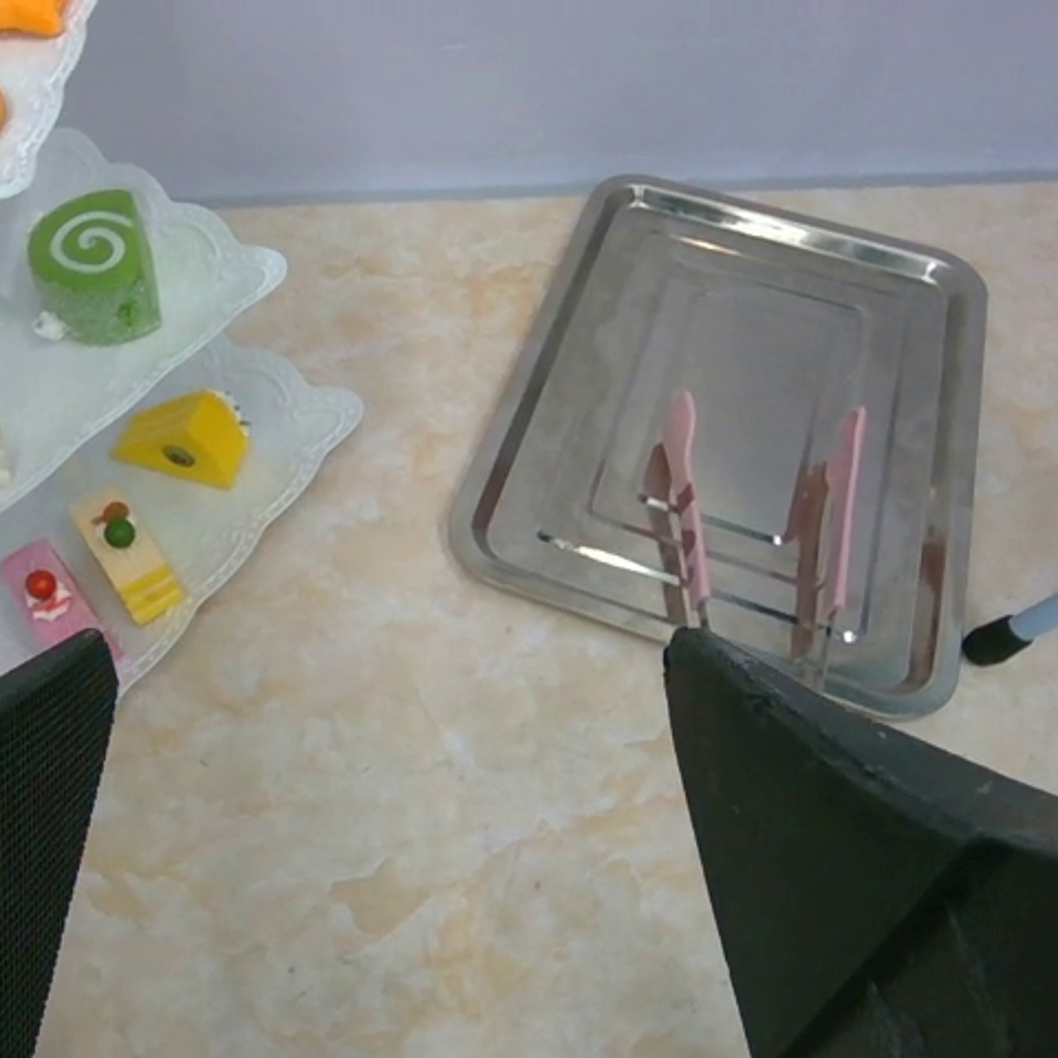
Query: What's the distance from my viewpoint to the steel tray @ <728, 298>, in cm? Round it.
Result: Looks like 61 centimetres.
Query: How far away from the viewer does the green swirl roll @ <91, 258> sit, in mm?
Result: It's roughly 386 millimetres from the lens.
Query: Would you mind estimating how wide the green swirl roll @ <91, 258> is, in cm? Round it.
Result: That'd be about 5 centimetres.
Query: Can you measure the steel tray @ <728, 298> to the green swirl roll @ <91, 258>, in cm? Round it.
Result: Straight line: 41 centimetres.
